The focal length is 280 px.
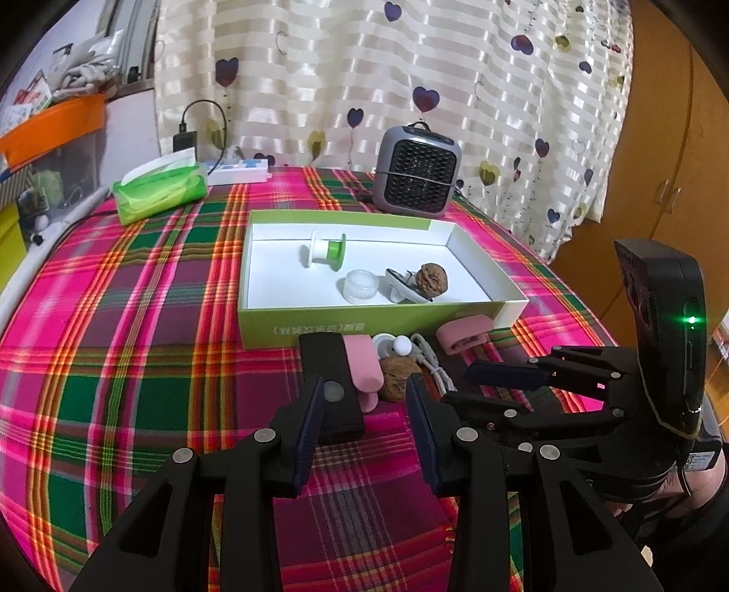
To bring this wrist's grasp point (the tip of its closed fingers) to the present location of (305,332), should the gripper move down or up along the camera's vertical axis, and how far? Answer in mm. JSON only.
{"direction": "up", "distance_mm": 20}

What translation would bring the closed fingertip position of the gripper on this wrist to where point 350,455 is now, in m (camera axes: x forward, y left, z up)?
(0.007, 0.008, -0.045)

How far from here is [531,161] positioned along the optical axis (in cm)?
69.9

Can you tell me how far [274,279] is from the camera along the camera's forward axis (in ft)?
0.76

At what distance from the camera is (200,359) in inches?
6.27

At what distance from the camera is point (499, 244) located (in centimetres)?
41.2

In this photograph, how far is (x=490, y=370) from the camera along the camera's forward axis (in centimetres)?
17.9

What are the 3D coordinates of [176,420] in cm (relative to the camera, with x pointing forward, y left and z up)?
(12.6, 10.8, -6.4)

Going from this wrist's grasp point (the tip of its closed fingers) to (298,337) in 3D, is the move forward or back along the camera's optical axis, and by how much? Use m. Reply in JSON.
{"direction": "forward", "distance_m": 0.046}

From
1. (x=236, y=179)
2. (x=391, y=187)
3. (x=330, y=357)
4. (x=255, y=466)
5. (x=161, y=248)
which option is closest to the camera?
(x=255, y=466)

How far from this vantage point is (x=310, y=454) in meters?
0.08

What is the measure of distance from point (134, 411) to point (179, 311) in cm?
8.8

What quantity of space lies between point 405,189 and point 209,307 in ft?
0.97

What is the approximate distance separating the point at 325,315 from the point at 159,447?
0.426 ft

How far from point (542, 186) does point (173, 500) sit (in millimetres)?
1052

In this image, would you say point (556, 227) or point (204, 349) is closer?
point (204, 349)

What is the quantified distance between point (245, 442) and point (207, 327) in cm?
13.5

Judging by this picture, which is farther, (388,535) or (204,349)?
(204,349)

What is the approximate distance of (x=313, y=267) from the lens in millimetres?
254

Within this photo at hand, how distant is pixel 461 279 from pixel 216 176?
404mm

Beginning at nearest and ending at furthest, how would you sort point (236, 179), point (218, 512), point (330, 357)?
point (218, 512), point (330, 357), point (236, 179)

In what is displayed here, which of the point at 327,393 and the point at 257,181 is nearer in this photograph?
the point at 327,393

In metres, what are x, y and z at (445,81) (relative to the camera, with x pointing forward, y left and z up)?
(0.458, -0.181, 0.511)

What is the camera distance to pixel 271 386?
0.16 m

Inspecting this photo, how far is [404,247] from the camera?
1.044 ft

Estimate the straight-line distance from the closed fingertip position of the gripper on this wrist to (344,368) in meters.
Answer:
0.03

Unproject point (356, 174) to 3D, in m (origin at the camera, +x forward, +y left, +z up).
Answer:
(0.542, 0.018, 0.284)
